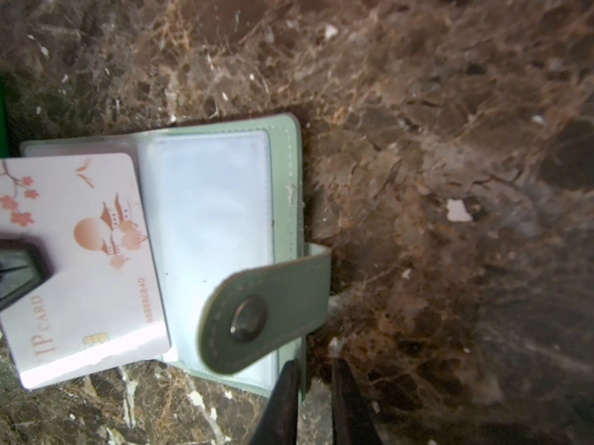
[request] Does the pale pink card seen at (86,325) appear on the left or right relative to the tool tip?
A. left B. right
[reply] A. left
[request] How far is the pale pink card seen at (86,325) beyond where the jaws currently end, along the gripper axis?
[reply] 0.017 m
